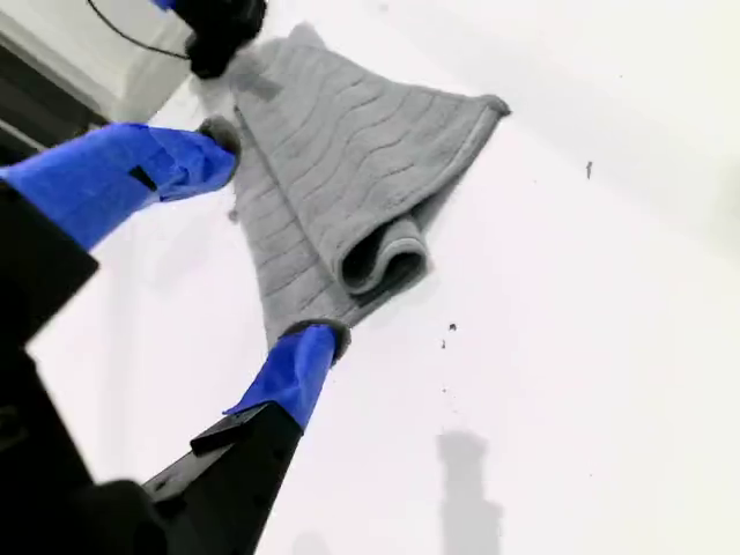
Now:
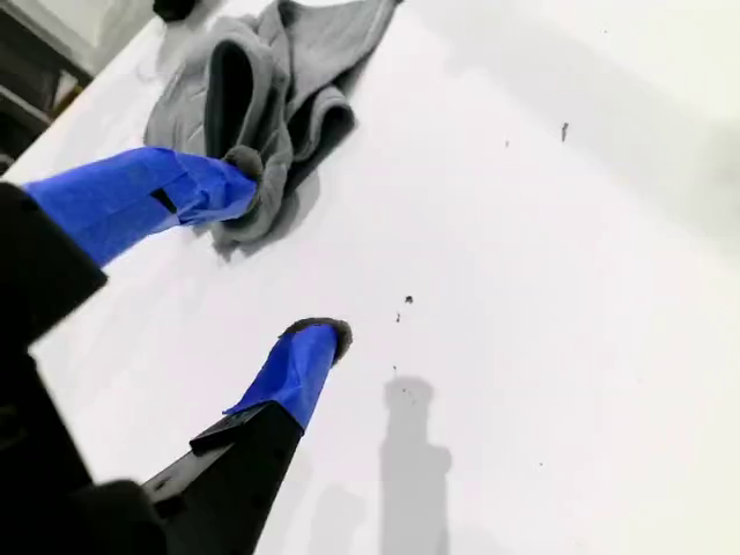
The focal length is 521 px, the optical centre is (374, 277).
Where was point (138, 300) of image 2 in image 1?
[186, 335]
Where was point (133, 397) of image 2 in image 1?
[188, 427]
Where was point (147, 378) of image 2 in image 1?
[200, 408]
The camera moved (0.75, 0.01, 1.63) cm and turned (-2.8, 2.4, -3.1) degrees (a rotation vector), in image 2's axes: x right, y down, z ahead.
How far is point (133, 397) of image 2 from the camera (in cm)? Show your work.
Same point in image 1: (188, 427)
Lens distortion: small
Without the rotation = (188, 427) rotated by (2.8, -2.4, 3.1) degrees = (158, 391)
Parallax in x = 158 - 133 = 25 px
Pixels from centre = 158 - 374 = -216 px
Depth = (focal length * move right - pixels from centre * move ahead) / parallax = (521 * 0.75 - (-216) * 1.63) / 25 = (390.75 - (-352.08)) / 25 = 742.83 / 25 = 29.7 cm
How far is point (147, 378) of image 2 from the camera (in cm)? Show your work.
Same point in image 1: (200, 408)
Lens distortion: small
Without the rotation = (200, 408) rotated by (2.8, -2.4, 3.1) degrees = (171, 373)
Parallax in x = 171 - 147 = 24 px
Pixels from centre = 171 - 374 = -203 px
Depth = (focal length * move right - pixels from centre * move ahead) / parallax = (521 * 0.75 - (-203) * 1.63) / 24 = (390.75 - (-330.89)) / 24 = 721.64 / 24 = 30.1 cm
